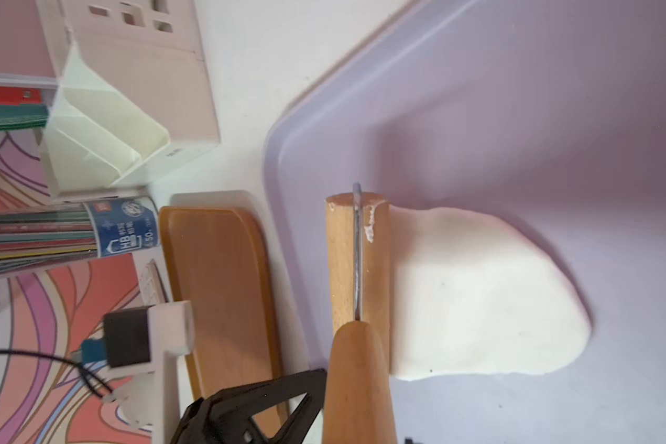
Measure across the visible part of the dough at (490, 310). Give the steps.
Physical size ≈ 7.3 cm
Endpoints: (490, 216), (490, 373)
Size in pixels = 373 − 216 = 157 px
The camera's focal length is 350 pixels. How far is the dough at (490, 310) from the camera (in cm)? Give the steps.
Depth = focal length × physical size / size in pixels = 350 × 7.3 / 157 = 16.3 cm
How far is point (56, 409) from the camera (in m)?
0.571
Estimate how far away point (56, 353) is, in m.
0.567
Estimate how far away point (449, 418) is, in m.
0.200
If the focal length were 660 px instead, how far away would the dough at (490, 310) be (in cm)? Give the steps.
Depth = focal length × physical size / size in pixels = 660 × 7.3 / 157 = 30.7 cm
